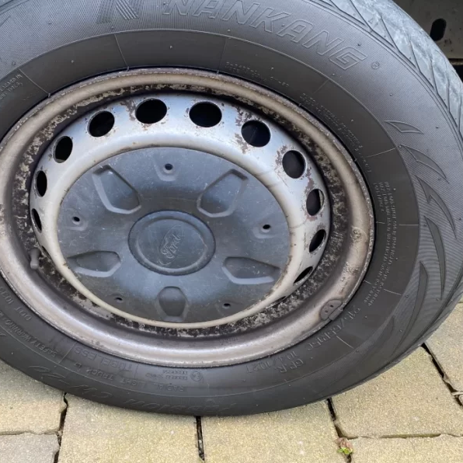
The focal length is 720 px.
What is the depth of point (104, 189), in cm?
76.4
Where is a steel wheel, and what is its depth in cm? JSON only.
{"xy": [179, 219], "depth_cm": 76.7}
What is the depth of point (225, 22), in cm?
68.3
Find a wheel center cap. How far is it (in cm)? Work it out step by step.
Location: (172, 242)
Endpoints: (129, 238), (215, 248)
Size in the image = √((215 − 129)² + (248 − 238)²) = 87 px
Physical size ≈ 9.3 cm
Distance from the camera = focal length × physical size ÷ size in the image = 720 × 9.3 ÷ 87 = 77.0 cm
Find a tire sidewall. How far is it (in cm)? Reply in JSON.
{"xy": [193, 41], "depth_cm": 69.3}
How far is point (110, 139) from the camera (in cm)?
74.9
